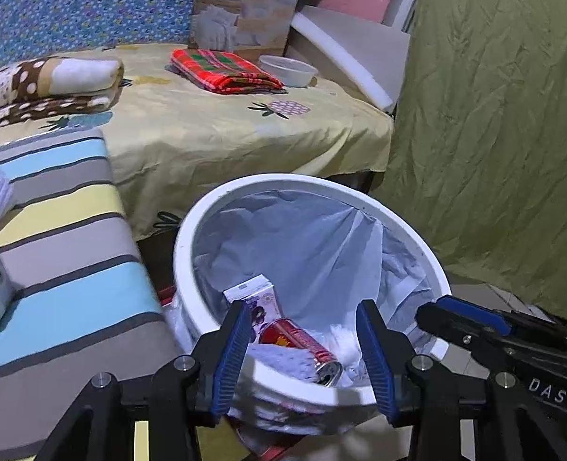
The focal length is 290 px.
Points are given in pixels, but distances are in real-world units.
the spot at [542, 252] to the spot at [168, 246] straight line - 1.226 m.
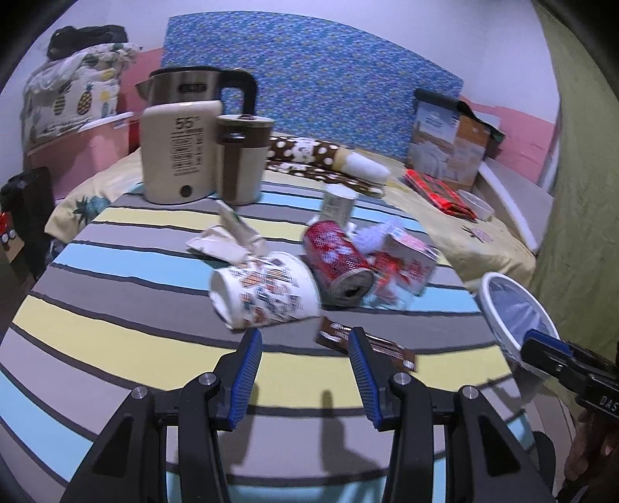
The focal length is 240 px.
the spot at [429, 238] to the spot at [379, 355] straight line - 0.394 m.
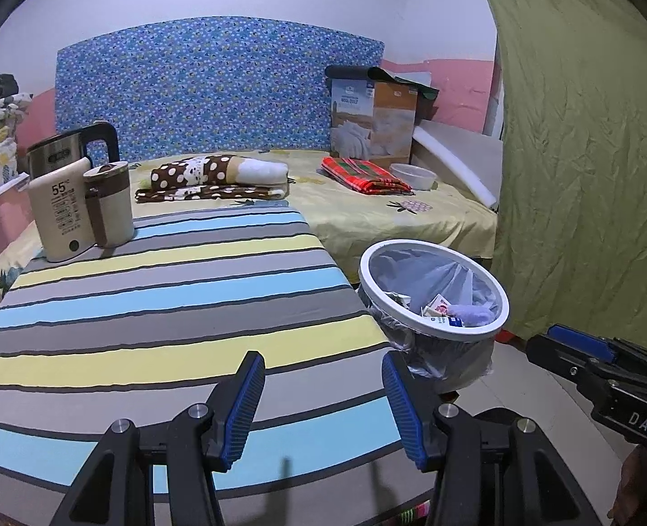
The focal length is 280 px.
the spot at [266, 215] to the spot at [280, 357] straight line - 0.346 m.
